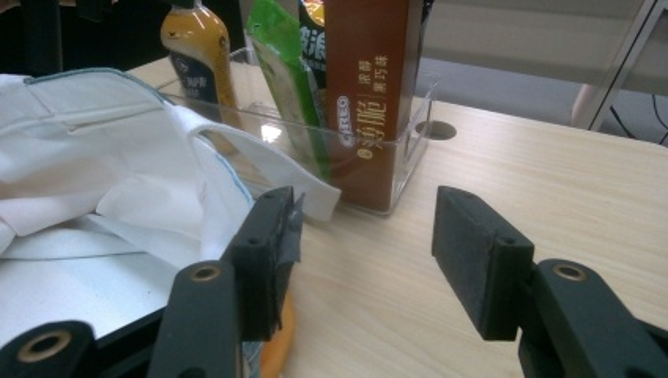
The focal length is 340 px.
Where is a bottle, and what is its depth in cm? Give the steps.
Location: (192, 30)
Endpoints: (171, 58), (229, 52)
Span in pixels = sqrt((229 - 171)^2 + (58 - 52)^2) = 58 px
Physical span ≈ 5.3 cm
Depth = focal length * physical span / span in pixels = 340 * 5.3 / 58 = 31.1 cm
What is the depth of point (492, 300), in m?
0.074
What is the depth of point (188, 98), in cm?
32.7
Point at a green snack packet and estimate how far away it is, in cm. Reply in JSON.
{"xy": [271, 27], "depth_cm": 26.5}
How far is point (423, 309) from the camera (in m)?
0.233
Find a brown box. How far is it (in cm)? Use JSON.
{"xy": [372, 27], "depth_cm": 21.0}
